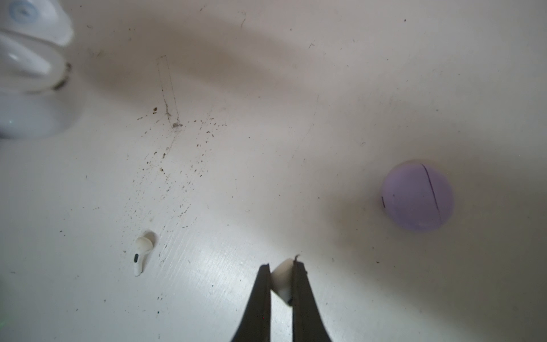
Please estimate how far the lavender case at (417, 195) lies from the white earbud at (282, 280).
119 mm

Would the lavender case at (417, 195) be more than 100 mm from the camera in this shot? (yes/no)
yes

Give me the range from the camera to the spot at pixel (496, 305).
144 mm

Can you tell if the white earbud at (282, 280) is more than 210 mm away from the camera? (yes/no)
no

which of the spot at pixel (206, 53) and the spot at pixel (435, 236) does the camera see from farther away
the spot at pixel (206, 53)

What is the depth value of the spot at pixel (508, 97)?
165 mm

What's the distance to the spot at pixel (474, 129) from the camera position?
165 mm

